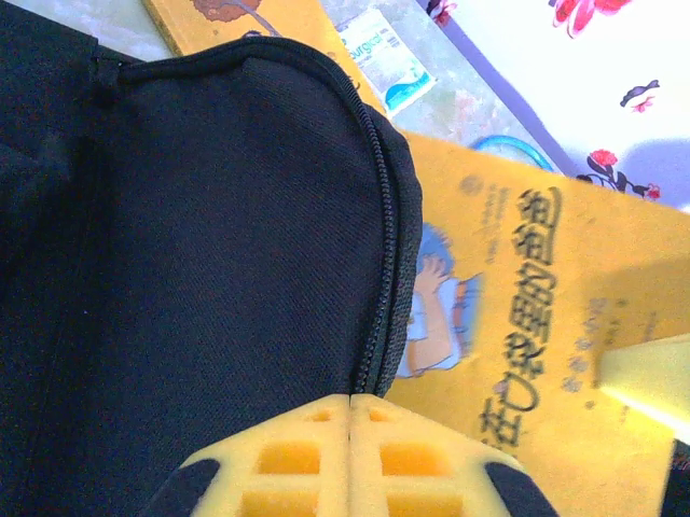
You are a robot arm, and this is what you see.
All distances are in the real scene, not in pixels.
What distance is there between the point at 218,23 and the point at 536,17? 37.8 cm
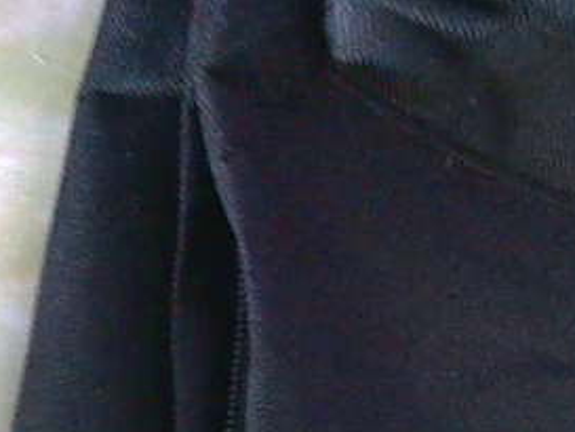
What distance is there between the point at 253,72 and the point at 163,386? 7.1 cm
